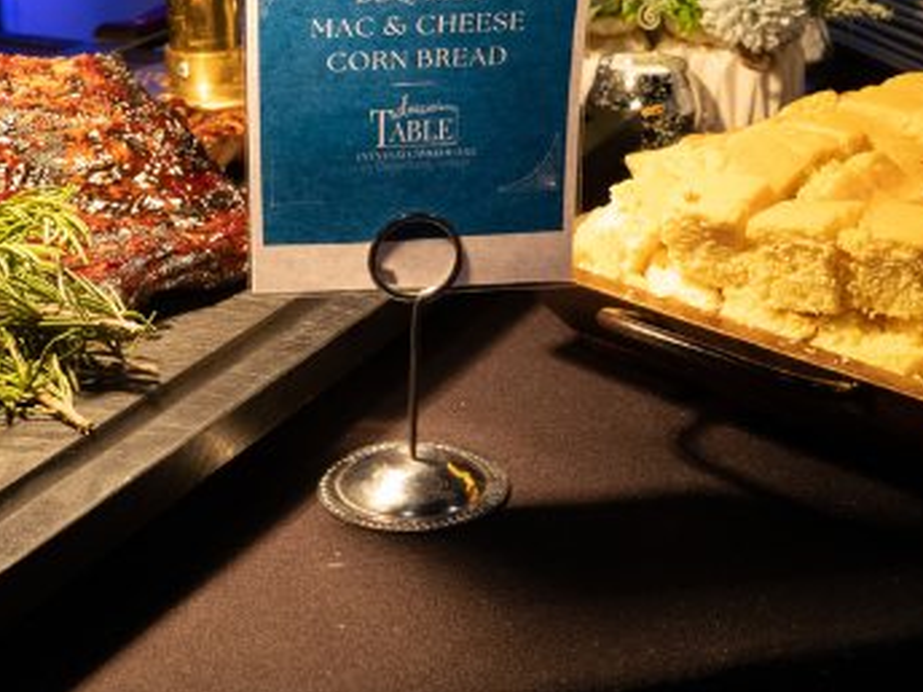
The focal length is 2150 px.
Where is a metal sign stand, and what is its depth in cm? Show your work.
Position in the image: (414, 462)
Endpoints: (411, 529), (417, 215)
Size in pixels = √((417 − 411)² + (529 − 215)²) = 314 px
True size ≈ 12.6 cm
Depth = focal length × true size / size in pixels = 2150 × 12.6 / 314 = 86.3 cm
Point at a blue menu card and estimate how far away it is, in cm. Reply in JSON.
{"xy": [411, 103], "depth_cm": 81.7}
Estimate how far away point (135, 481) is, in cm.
78.9
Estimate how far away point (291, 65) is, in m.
0.804
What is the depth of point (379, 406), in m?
0.938
